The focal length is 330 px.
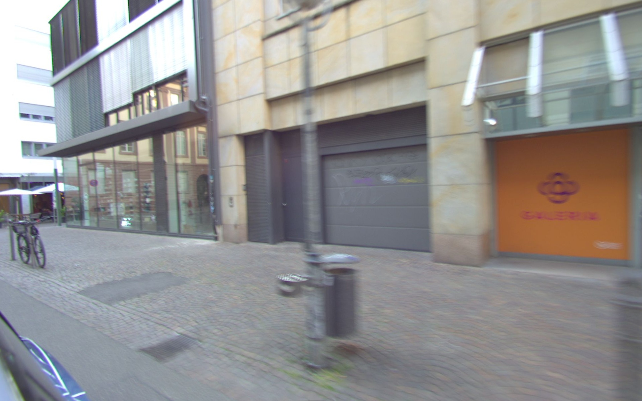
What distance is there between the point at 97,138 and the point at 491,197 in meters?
14.3

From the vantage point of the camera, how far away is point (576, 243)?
591 cm

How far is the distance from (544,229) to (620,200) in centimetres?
117

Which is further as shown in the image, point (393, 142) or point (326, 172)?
point (326, 172)

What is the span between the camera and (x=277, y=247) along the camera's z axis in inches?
352

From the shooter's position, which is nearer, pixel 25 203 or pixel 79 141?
pixel 79 141

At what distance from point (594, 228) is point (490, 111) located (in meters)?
2.64

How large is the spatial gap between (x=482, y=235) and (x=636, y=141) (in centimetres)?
277

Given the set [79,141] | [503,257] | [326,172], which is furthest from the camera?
[79,141]

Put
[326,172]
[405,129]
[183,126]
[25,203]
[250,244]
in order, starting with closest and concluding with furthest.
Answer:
[405,129], [326,172], [250,244], [183,126], [25,203]

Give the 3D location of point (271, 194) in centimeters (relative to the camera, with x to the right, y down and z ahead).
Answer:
(-123, -13, 916)

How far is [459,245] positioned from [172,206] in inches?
396

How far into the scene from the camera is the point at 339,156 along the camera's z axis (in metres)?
8.44

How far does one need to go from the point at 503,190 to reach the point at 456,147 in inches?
57.5

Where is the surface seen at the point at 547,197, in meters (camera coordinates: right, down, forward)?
(4.26, -0.03, 6.15)

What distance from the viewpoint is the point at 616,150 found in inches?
219

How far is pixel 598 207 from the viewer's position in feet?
18.8

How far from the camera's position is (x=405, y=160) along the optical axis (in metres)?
7.43

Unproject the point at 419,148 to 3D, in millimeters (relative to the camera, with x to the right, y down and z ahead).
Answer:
(2237, -1066, 7230)

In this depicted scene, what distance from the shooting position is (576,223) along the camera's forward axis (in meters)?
5.90

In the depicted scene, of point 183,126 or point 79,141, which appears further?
point 79,141

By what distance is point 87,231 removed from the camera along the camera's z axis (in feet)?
53.5

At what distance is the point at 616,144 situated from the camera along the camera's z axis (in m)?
5.56
